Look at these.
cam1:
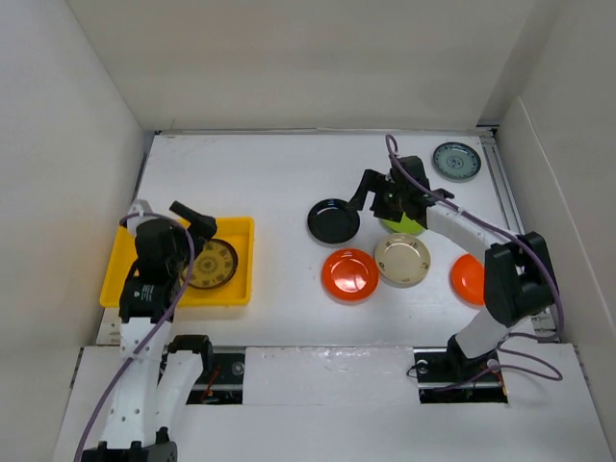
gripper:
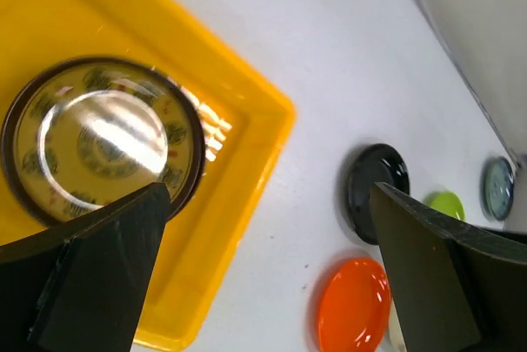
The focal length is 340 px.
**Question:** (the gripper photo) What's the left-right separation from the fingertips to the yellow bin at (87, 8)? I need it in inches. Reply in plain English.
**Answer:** The side-to-side move that centers the gripper on the yellow bin at (87, 8) is 6.2 inches to the left.

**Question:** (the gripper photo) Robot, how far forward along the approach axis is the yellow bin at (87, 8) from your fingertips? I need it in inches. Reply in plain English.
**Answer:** Measured along the approach axis, the fingertips are short of the yellow bin at (87, 8) by 7.6 inches.

